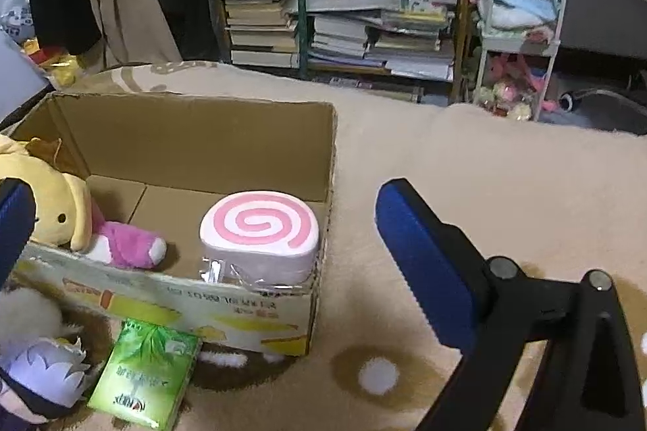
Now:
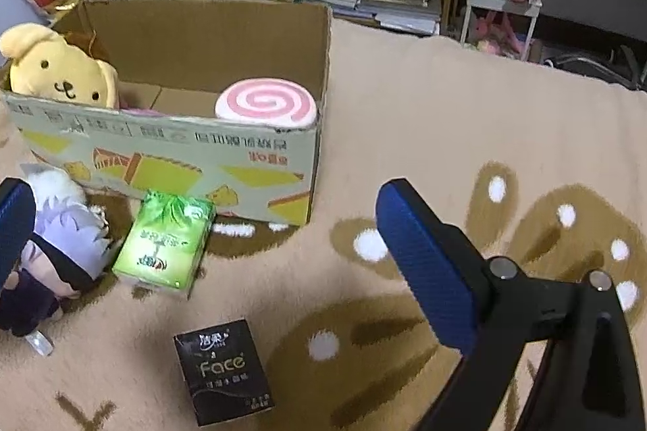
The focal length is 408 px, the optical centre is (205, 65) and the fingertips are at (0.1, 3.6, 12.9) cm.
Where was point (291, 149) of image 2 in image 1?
[282, 309]
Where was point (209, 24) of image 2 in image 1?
[194, 126]
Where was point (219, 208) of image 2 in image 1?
[206, 340]
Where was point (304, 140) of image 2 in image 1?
[296, 303]
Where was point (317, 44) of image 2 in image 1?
[321, 147]
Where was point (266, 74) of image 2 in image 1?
[260, 183]
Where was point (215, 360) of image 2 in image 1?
out of view
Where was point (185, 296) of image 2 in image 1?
out of view
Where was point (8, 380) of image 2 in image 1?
out of view
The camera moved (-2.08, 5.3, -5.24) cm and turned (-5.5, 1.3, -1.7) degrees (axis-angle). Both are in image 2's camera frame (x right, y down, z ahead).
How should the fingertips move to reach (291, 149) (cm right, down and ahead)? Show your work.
Match in image 1: (282, 309)
Lens distortion: too large to triangulate
Depth by eye ≈ 23.5 cm
Right of the camera ≈ 5.1 cm
Down from the camera ≈ 5.0 cm
Offset = (right, down, depth) − fingertips = (5.1, 5.0, 23.5) − (0.1, 3.6, 12.9) = (5.0, 1.4, 10.6) cm
Is that point where the fingertips would close? no
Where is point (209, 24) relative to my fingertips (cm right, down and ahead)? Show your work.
Match in image 1: (194, 126)
Lens distortion: small
With the camera's turn undone = (194, 126) rotated by (5.5, -1.3, 1.7) degrees = (184, 86)
Shift in y = 86 − 24 = 62 px
Pixels from centre = 86 − 65 = 21 px
Depth = (focal length × move down − pixels from centre × move ahead) / shift = (408 × 5.3 − 21 × (-5.24)) / 62 = (2162.4 − (-110.04)) / 62 = 2272.44 / 62 = 36.7 cm
Right of the camera = (x − centre x) × depth / focal length = (209 − 205) × 36.7 / 408 = 0.4 cm
Down from the camera = (y − centre y) × depth / focal length = (24 − 65) × 36.7 / 408 = -3.7 cm
Offset = (right, down, depth) − fingertips = (0.4, -3.7, 36.7) − (0.1, 3.6, 12.9) = (0.3, -7.3, 23.8) cm
Is that point where the fingertips would close? no
